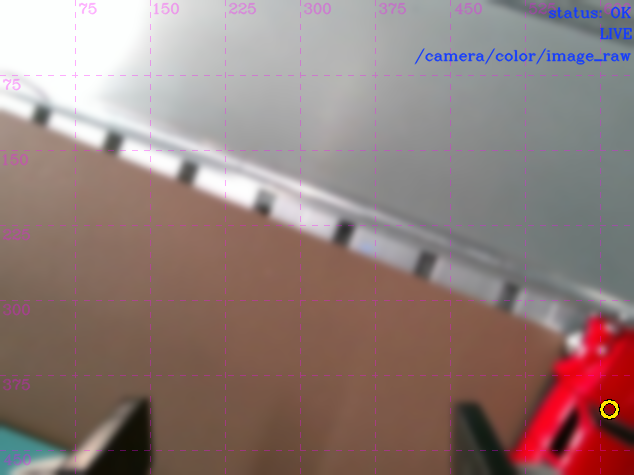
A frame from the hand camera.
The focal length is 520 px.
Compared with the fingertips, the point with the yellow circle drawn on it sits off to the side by 12 cm right.
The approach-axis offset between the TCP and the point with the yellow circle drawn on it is 3 cm.
